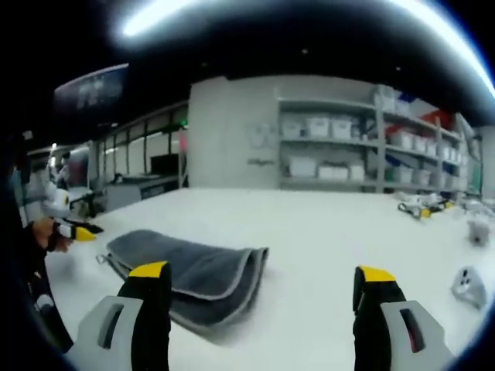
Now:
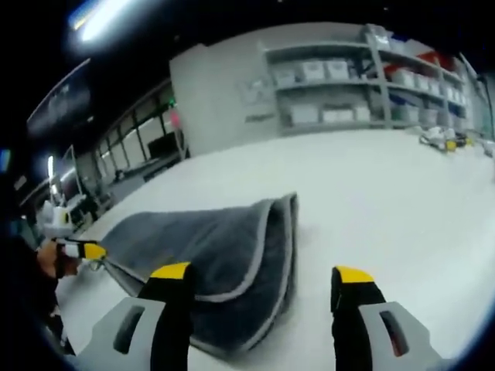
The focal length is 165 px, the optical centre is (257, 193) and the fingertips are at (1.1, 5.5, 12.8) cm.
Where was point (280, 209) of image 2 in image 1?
[254, 256]
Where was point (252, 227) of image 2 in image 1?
[236, 263]
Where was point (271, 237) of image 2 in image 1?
[246, 271]
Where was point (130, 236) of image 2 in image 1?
[138, 249]
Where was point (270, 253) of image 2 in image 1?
[244, 280]
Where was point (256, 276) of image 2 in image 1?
[233, 291]
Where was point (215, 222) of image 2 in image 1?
[210, 254]
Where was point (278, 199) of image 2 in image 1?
[255, 249]
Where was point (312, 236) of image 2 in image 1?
[277, 277]
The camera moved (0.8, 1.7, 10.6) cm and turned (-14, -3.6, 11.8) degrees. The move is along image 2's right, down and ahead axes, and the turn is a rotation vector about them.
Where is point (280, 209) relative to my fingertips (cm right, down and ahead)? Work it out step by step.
Same point in image 1: (254, 256)
Lens distortion: small
Corrected for the turn = (254, 256) rotated by (14, 3.6, -11.8) degrees = (272, 212)
Disparity in x = 272 - 280 = -8 px, too small to triangulate
Depth by eye ≈ 17.2 cm
Right of the camera = (x - centre x) * depth / focal length = (280 - 257) * 17.2 / 165 = 2.4 cm
Down from the camera = (y - centre y) * depth / focal length = (209 - 193) * 17.2 / 165 = 1.7 cm
Offset = (right, down, depth) - fingertips = (2.4, 1.7, 17.2) - (1.1, 5.5, 12.8) = (1.3, -3.8, 4.4) cm
If I closed now, would that point be between the fingertips? no
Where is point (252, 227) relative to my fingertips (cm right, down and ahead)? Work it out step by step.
Same point in image 1: (236, 263)
Lens distortion: small
Corrected for the turn = (236, 263) rotated by (14, 3.6, -11.8) degrees = (257, 221)
Disparity in y = 221 - 227 = -6 px, too small to triangulate
Depth by eye ≈ 15.7 cm
Right of the camera = (x - centre x) * depth / focal length = (252 - 257) * 15.7 / 165 = -0.5 cm
Down from the camera = (y - centre y) * depth / focal length = (227 - 193) * 15.7 / 165 = 3.2 cm
Offset = (right, down, depth) - fingertips = (-0.5, 3.2, 15.7) - (1.1, 5.5, 12.8) = (-1.6, -2.3, 2.9) cm
If I closed now, would that point be between the fingertips? no
